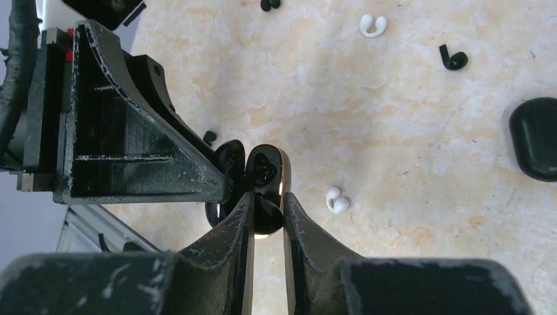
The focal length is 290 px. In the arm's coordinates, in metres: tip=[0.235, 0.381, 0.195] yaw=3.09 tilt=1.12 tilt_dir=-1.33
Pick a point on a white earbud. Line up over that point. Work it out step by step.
White earbud: pixel (366, 21)
Going straight down, the gripper lands at: (277, 198)
Gap right in the image ≈ 0.022 m
Gap up in the image ≈ 0.191 m
Image right, in the arm's axes = (cos(yaw), sin(yaw)) = (cos(3.09), sin(3.09)) = (-0.999, 0.052)
Image up, in the arm's axes = (-sin(yaw), cos(yaw)) = (-0.052, -0.999)
Move = gap right * image right + gap up * image up = 0.022 * (-0.999, 0.052) + 0.191 * (-0.052, -0.999) = (-0.032, -0.190) m
Goal = tip + move = (0.235, 0.381) + (-0.032, -0.190) = (0.203, 0.191) m
Length of the move = sqrt((-0.032)^2 + (-0.190)^2) = 0.193 m
Lined up to begin with (within 0.02 m)? 0.193 >= 0.02, so no
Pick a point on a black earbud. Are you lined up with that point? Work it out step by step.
Black earbud: pixel (455, 62)
Going straight down, the gripper lands at: (277, 198)
Gap right in the image ≈ 0.099 m
Gap up in the image ≈ 0.127 m
Image right, in the arm's axes = (cos(yaw), sin(yaw)) = (cos(3.09), sin(3.09)) = (-0.999, 0.052)
Image up, in the arm's axes = (-sin(yaw), cos(yaw)) = (-0.052, -0.999)
Move = gap right * image right + gap up * image up = 0.099 * (-0.999, 0.052) + 0.127 * (-0.052, -0.999) = (-0.106, -0.122) m
Goal = tip + move = (0.235, 0.381) + (-0.106, -0.122) = (0.129, 0.259) m
Length of the move = sqrt((-0.106)^2 + (-0.122)^2) = 0.162 m
Lined up (within 0.02 m)? 0.162 >= 0.02, so no
